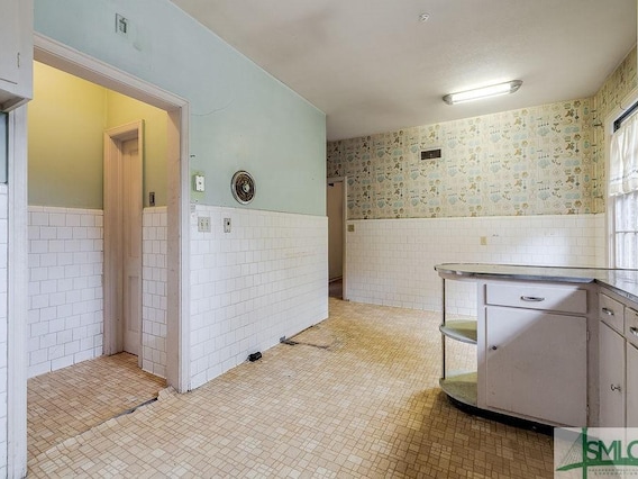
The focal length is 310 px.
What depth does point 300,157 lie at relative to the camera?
12.1 ft

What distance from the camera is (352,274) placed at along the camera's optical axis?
5.32 metres

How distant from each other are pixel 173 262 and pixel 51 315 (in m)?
1.32

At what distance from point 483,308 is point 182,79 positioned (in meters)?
2.58

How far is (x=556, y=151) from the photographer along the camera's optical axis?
13.0ft

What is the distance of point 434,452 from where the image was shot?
5.42 feet

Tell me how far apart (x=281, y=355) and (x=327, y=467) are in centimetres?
149

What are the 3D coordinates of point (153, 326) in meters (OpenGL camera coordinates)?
(-1.36, -0.71, -2.55)

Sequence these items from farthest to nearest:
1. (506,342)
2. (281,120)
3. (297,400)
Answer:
(281,120) → (297,400) → (506,342)

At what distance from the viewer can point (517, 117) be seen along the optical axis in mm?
4154

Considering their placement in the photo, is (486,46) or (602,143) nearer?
(486,46)

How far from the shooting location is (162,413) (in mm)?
2029

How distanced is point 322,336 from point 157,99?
9.00 feet

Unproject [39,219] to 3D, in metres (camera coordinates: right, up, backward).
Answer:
(-2.28, 0.16, -2.53)

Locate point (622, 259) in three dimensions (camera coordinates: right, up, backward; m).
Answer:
(3.16, -0.20, -3.28)

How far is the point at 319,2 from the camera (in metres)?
2.18

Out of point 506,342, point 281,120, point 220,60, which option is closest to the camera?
point 506,342

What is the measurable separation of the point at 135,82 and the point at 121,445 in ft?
7.01

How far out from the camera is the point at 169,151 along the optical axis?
230 cm

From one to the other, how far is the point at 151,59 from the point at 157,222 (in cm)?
116

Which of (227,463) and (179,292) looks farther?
(179,292)

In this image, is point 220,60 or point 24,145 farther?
point 220,60

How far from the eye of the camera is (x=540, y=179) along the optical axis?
4.06m
